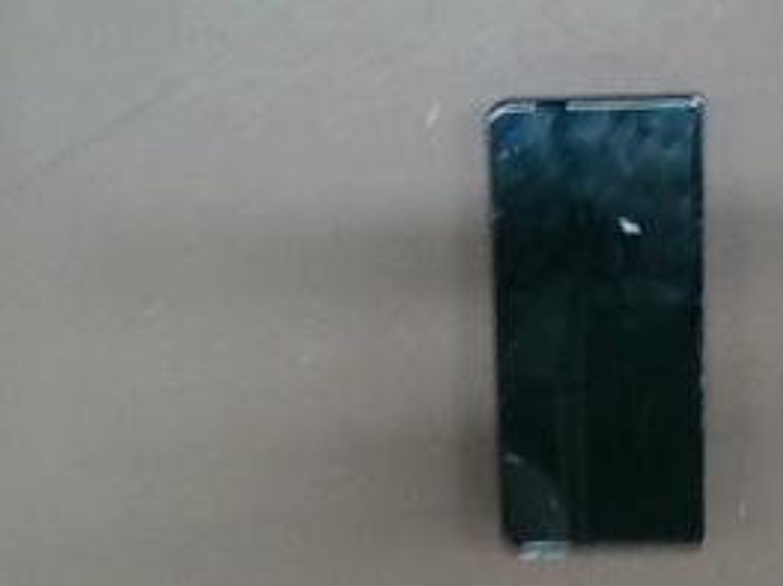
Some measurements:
- the black glossy phone at (593,174) depth: 37.8cm
- the black glossy phone at (593,174) overall length: 15.3cm
- width (the black glossy phone at (593,174)): 7.0cm
